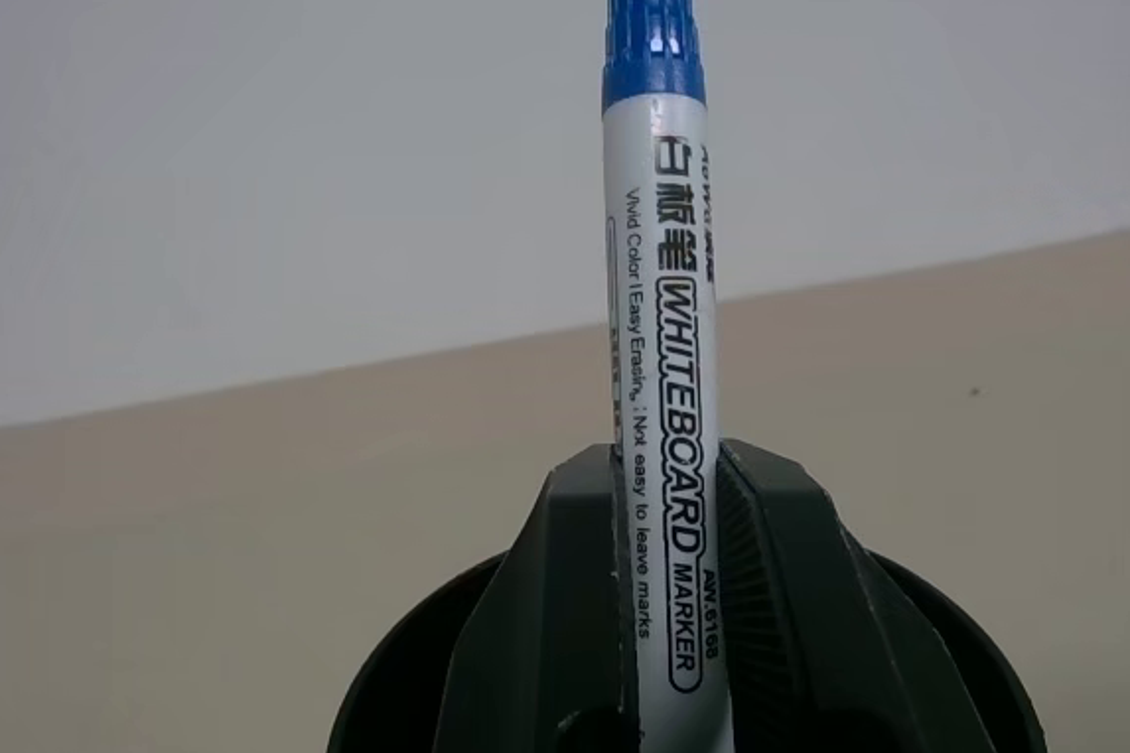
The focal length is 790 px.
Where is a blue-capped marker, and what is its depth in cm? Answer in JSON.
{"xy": [651, 81], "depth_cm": 8.7}
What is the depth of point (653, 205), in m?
0.09
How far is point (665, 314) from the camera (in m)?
0.09
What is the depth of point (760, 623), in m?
0.07
